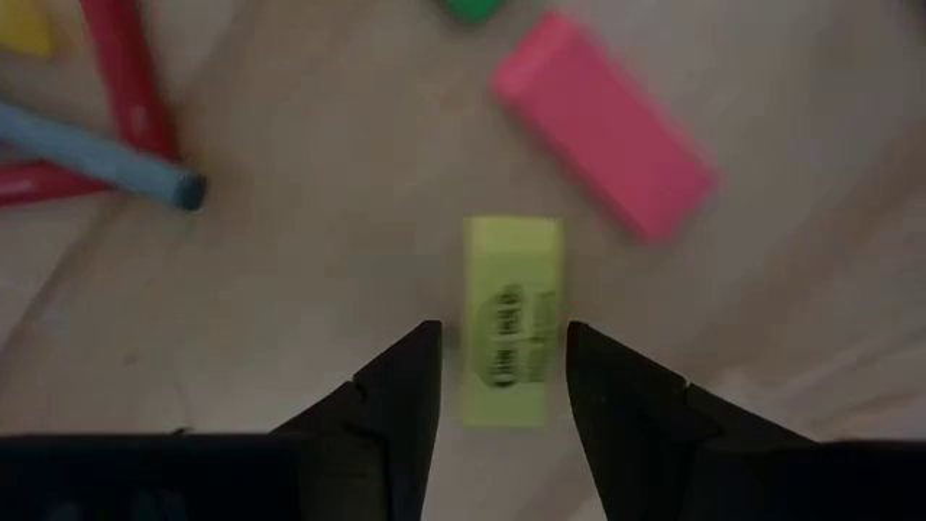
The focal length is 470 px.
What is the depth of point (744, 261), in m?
0.113
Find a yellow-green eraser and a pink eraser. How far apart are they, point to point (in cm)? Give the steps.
Yellow-green eraser: pixel (510, 319), depth ≈ 11.1 cm
Pink eraser: pixel (605, 126), depth ≈ 9.9 cm
Offset in the image plane ≈ 4.6 cm
Depth offset = 11.1 - 9.9 = 1.2 cm
Total distance = sqrt(offset in the image plane^2 + depth offset^2) = sqrt(4.6^2 + 1.2^2) = 4.8 cm
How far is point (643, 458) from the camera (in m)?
0.068
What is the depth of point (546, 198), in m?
0.106
